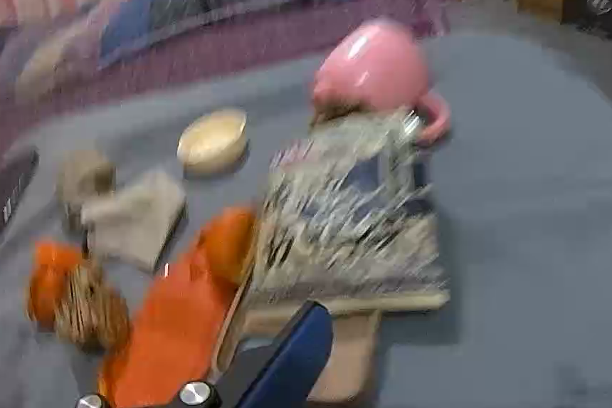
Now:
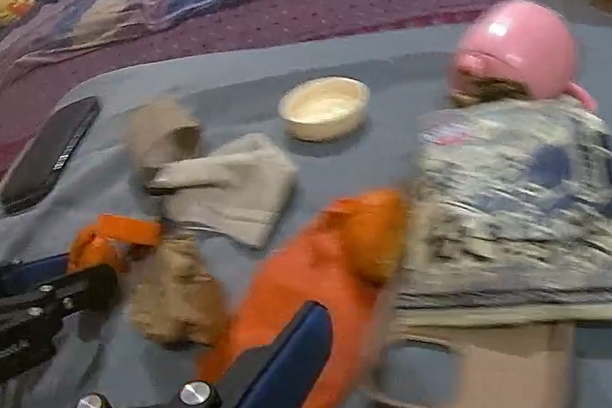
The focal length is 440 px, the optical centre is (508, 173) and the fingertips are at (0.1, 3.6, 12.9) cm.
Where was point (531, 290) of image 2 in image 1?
[341, 285]
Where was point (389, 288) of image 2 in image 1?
[241, 292]
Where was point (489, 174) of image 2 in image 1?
[315, 186]
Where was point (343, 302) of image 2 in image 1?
[209, 306]
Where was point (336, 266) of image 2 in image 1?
[207, 278]
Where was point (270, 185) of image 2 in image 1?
[162, 214]
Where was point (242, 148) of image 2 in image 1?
[144, 184]
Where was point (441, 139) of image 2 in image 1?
[287, 160]
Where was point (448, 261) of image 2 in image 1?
[279, 266]
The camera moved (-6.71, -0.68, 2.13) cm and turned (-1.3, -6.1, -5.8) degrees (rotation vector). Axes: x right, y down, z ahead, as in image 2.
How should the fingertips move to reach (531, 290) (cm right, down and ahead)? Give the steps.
Match in image 1: (341, 285)
Lens distortion: too large to triangulate
Estimated depth ≈ 16.4 cm
Right of the camera = (x - centre x) * depth / focal length = (531 - 508) * 16.4 / 440 = 0.9 cm
Down from the camera = (y - centre y) * depth / focal length = (290 - 173) * 16.4 / 440 = 4.4 cm
From the fingertips = (right, down, depth) - fingertips = (0.9, 4.4, 16.4) - (0.1, 3.6, 12.9) = (0.8, 0.8, 3.5) cm
Is that point where the fingertips would close? no
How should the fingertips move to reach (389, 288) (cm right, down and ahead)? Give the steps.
Match in image 1: (241, 292)
Lens distortion: too large to triangulate
Estimated depth ≈ 17.4 cm
Right of the camera ≈ -5.0 cm
Down from the camera ≈ 4.8 cm
From the fingertips = (right, down, depth) - fingertips = (-5.0, 4.8, 17.4) - (0.1, 3.6, 12.9) = (-5.1, 1.2, 4.5) cm
Is that point where the fingertips would close? no
